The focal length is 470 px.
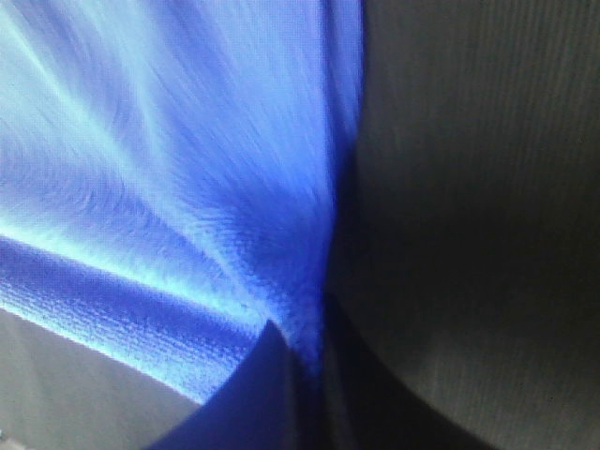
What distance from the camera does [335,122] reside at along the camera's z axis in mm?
111

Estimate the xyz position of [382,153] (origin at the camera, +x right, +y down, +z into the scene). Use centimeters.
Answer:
(1.9, -1.3, 10.8)

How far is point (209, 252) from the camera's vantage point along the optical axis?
0.144 m

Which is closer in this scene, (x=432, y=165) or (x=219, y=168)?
(x=432, y=165)

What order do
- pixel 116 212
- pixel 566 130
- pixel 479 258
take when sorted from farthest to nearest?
pixel 116 212 → pixel 479 258 → pixel 566 130

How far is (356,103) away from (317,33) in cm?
1.7

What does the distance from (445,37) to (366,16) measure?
17mm

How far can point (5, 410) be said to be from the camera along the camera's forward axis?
0.941ft

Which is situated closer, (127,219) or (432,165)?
(432,165)

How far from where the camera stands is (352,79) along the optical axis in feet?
0.342

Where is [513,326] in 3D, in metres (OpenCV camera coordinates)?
(0.050, 0.028, 0.111)

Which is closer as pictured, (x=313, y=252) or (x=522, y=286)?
(x=522, y=286)

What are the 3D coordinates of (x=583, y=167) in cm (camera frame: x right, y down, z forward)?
(5.4, -0.8, 9.0)

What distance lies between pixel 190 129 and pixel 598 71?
0.096 meters

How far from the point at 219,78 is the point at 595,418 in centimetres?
12.1

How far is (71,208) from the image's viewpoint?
170mm

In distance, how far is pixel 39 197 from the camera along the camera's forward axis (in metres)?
0.174

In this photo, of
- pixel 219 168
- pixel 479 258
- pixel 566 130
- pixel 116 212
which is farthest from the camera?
pixel 116 212

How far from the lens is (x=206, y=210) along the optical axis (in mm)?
140

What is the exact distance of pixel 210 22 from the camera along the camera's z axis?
0.375 feet

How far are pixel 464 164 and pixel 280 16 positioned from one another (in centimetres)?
5.2

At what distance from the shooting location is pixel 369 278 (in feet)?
0.412
